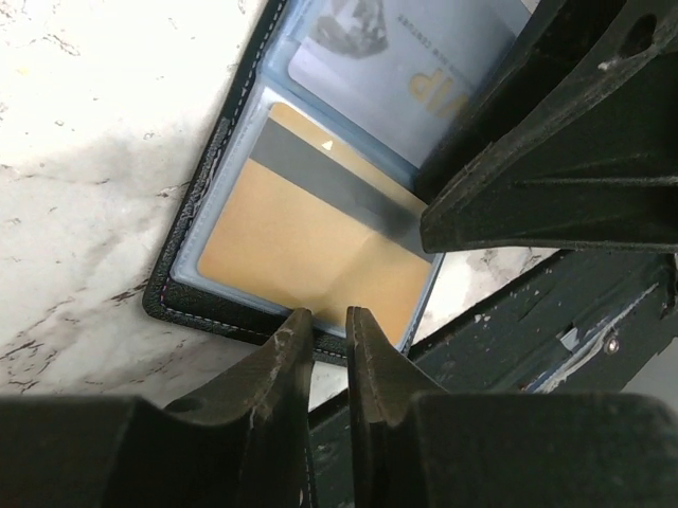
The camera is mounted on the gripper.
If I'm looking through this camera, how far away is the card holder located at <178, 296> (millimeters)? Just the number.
130

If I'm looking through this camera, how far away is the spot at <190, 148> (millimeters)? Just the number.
127

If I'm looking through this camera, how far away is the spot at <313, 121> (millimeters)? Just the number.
138

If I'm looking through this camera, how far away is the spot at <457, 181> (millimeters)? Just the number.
142

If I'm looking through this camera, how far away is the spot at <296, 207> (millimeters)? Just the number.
142

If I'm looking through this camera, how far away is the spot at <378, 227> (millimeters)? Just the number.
160

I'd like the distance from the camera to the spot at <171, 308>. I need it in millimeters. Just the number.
129

